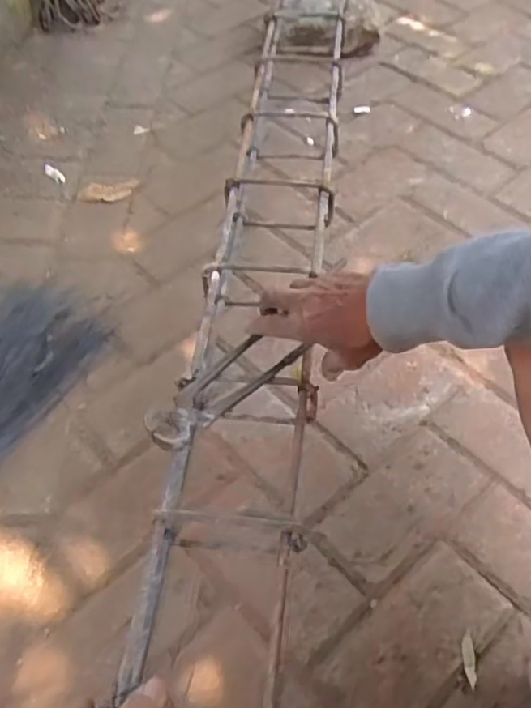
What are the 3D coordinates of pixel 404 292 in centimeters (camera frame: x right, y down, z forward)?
(11.1, -4.9, 49.7)

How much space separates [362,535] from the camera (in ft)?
2.273

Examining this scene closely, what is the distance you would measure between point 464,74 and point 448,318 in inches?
35.69

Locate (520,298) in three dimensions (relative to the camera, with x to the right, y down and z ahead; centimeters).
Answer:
(17.7, -3.9, 43.2)

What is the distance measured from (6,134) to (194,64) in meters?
0.369

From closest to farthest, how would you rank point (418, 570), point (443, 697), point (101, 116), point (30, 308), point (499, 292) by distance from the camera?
point (499, 292), point (443, 697), point (418, 570), point (30, 308), point (101, 116)

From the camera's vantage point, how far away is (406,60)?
3.978 ft

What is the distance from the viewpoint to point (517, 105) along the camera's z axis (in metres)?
1.140

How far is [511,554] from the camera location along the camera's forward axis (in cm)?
67.5

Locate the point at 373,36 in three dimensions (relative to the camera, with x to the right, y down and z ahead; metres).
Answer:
(0.206, -0.607, 1.184)

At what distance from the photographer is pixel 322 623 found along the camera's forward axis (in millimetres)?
637

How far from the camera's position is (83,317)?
84.9 cm

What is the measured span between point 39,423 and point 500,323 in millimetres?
544

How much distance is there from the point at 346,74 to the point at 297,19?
5.32 inches

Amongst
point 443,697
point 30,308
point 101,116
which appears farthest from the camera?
point 101,116

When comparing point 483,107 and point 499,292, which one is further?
point 483,107

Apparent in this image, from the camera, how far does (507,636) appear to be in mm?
629

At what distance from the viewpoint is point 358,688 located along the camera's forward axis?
0.603 meters

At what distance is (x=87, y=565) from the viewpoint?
0.675m

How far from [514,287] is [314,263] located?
0.517 meters

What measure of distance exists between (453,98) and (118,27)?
661 mm
